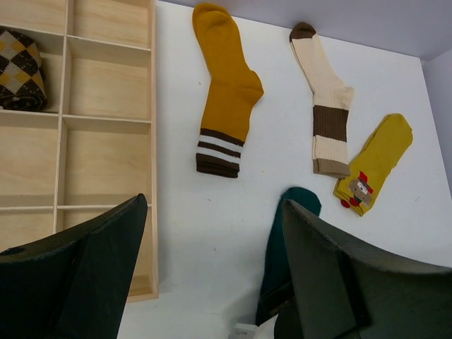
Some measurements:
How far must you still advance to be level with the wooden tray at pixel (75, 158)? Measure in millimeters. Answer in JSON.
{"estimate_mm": 163}
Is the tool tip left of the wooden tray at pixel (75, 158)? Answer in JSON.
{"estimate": false}
